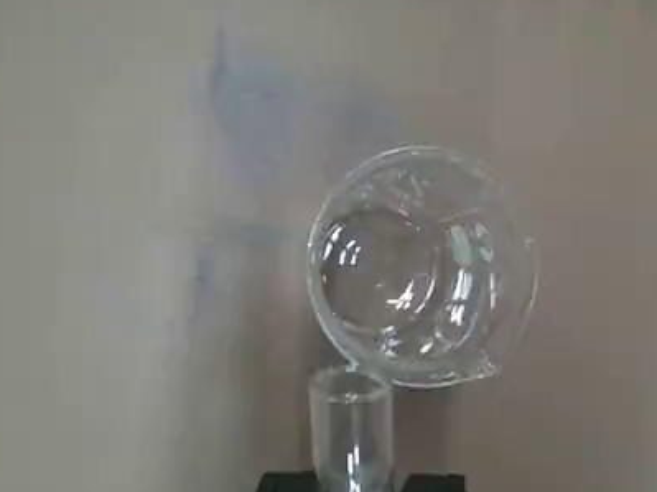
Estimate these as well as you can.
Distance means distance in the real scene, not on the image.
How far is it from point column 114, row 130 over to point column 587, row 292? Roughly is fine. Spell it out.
Twenty-three centimetres

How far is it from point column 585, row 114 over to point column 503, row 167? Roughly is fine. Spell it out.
Five centimetres

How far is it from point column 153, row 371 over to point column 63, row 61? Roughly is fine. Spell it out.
Fourteen centimetres

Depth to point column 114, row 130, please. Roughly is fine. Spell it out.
Twenty-nine centimetres

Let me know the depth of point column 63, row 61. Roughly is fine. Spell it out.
Twenty-nine centimetres

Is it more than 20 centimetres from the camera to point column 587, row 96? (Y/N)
Y

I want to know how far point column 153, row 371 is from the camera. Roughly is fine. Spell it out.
Twenty-nine centimetres

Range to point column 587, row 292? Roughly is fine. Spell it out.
Thirty-one centimetres

